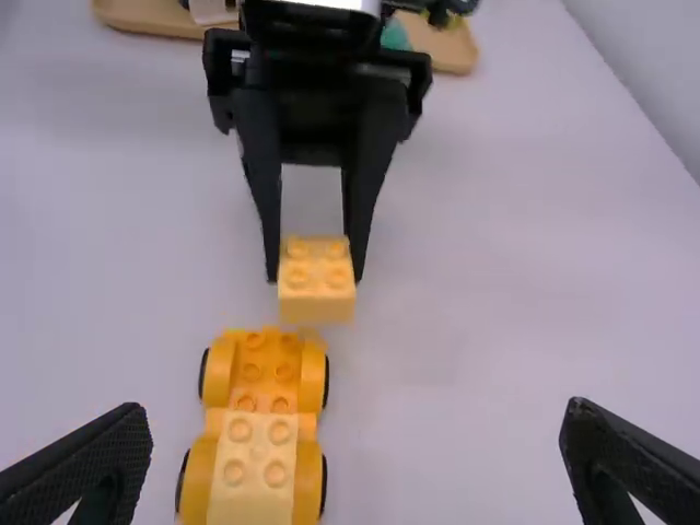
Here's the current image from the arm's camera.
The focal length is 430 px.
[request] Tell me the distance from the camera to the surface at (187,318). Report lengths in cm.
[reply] Roughly 24.1 centimetres from the viewpoint.
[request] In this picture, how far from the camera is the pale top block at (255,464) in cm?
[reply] That's 16.8 centimetres.
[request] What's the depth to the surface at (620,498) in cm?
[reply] Maybe 8.0 centimetres.
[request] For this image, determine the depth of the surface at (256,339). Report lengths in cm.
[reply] Looks like 21.4 centimetres.
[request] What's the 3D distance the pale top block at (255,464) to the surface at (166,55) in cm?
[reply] Around 36.1 centimetres.
